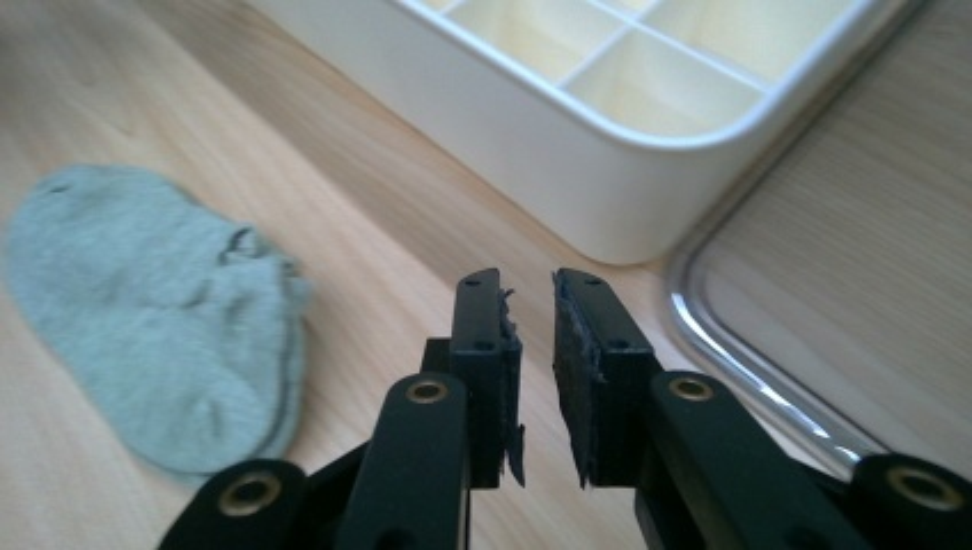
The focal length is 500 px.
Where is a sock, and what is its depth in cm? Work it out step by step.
Location: (150, 319)
Opposite edges: (79, 383), (263, 236)
Apparent span = sqrt((263 - 79)^2 + (383 - 236)^2) = 236 px
Physical span ≈ 8.5 cm
Depth = focal length * physical span / apparent span = 500 * 8.5 / 236 = 18.0 cm
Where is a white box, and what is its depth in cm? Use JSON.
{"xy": [516, 147], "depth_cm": 16.0}
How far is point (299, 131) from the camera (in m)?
0.230
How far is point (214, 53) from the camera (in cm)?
25.9
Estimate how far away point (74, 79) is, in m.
0.260
